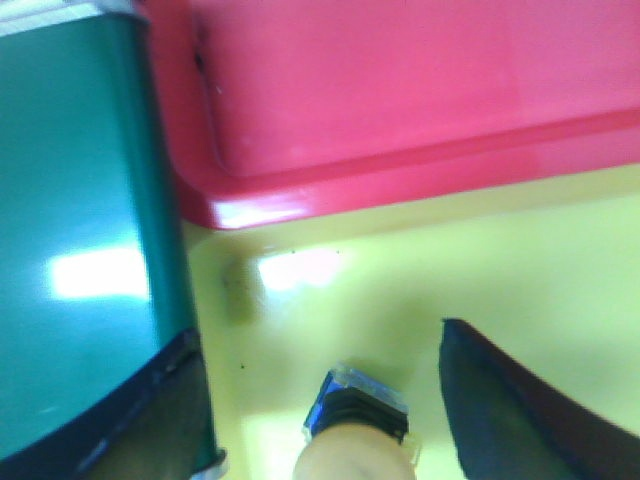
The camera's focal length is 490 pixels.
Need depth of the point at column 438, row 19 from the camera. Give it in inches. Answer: Around 8.8 inches.
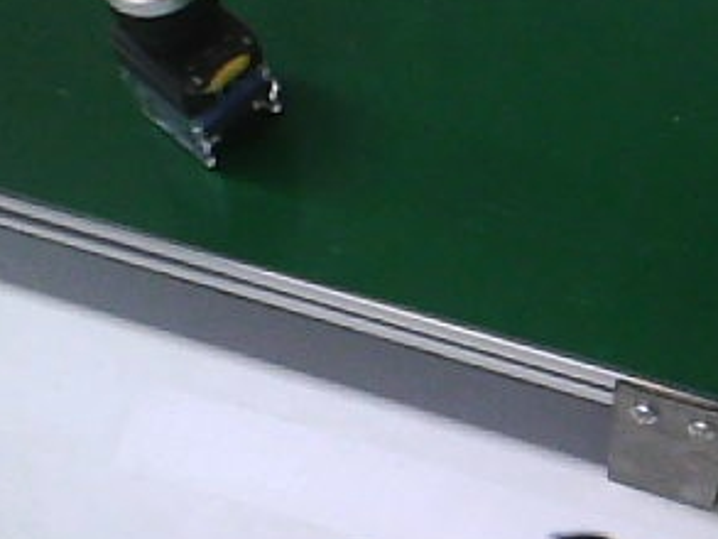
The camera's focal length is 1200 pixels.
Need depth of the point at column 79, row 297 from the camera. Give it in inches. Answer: Around 17.0 inches.
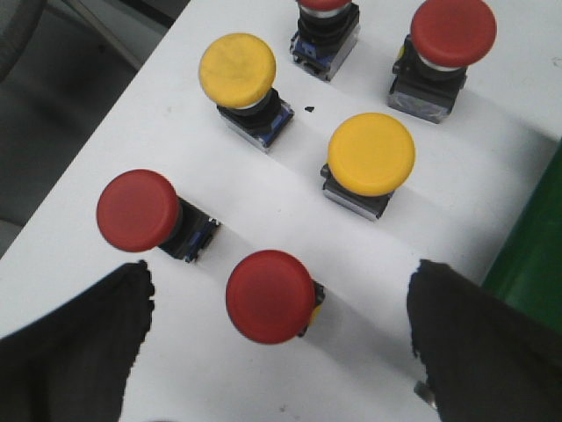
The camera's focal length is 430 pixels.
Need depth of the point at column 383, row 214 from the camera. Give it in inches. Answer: Around 10.6 inches.
